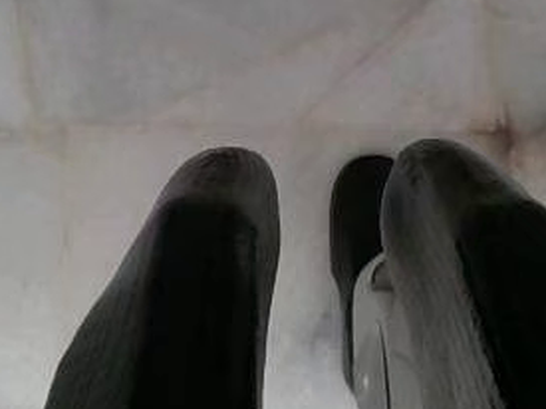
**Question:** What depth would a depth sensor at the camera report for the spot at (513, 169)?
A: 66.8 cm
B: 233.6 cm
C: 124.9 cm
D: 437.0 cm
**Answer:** A: 66.8 cm

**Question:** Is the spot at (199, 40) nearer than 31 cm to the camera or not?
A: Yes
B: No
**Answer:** B: No

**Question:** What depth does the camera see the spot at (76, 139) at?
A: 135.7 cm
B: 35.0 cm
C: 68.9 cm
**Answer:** C: 68.9 cm

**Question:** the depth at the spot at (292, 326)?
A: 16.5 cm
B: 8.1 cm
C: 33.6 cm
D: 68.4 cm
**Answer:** D: 68.4 cm

